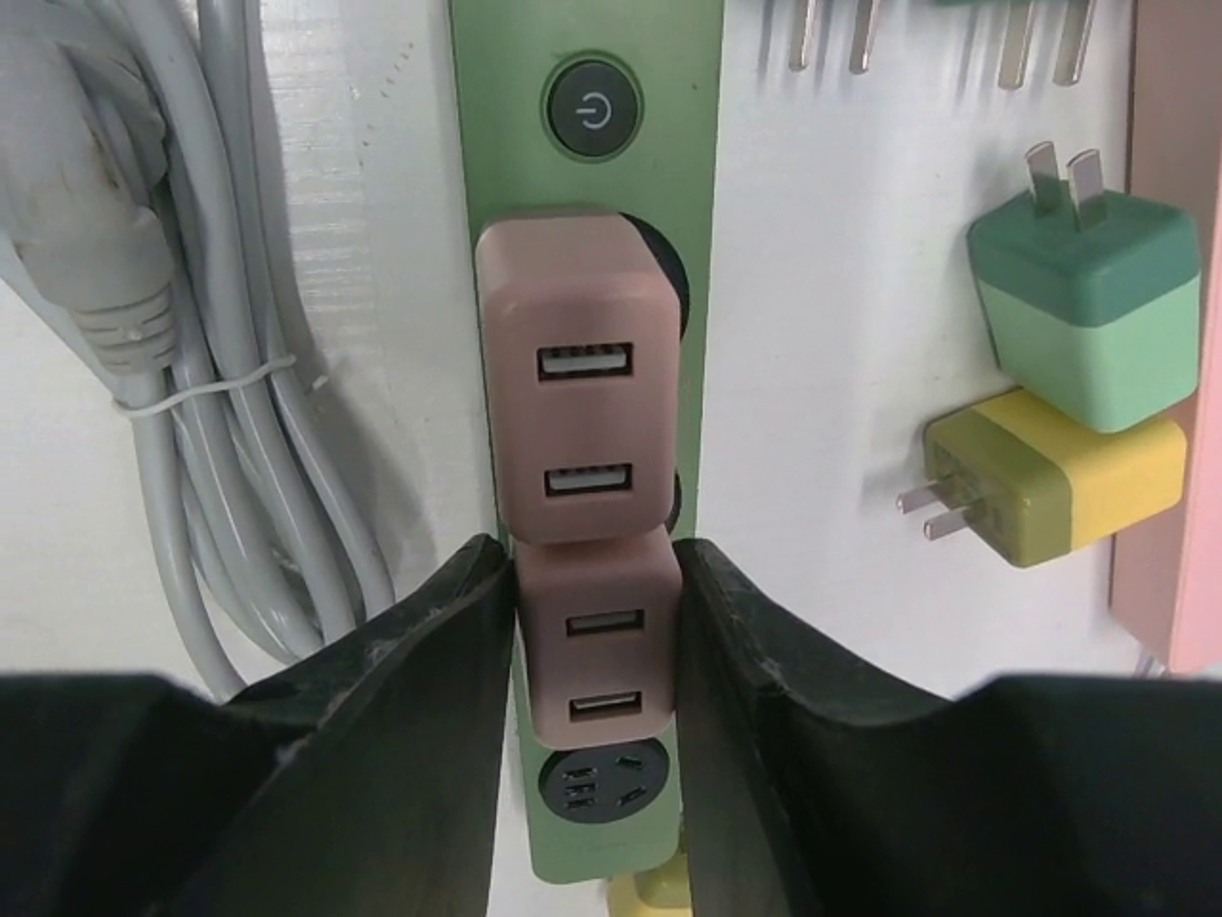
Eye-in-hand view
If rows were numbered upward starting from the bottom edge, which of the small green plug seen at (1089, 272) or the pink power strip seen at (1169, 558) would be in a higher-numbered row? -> the small green plug
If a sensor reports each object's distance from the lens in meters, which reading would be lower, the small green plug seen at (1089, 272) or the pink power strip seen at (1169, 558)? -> the small green plug
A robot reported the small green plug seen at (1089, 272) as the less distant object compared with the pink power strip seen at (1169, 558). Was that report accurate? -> yes
